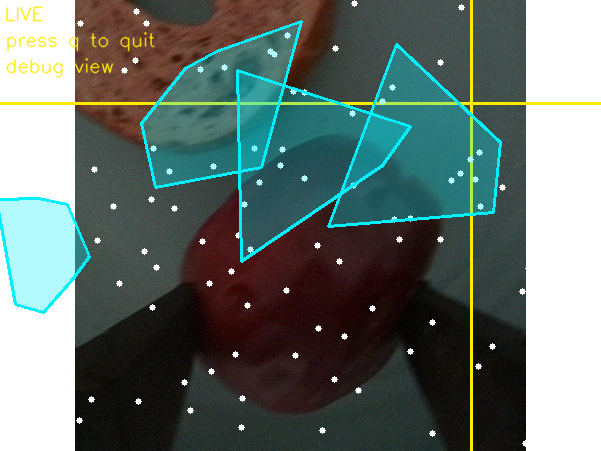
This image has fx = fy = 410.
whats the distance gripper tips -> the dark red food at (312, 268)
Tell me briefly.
Estimated at 2.0 cm.
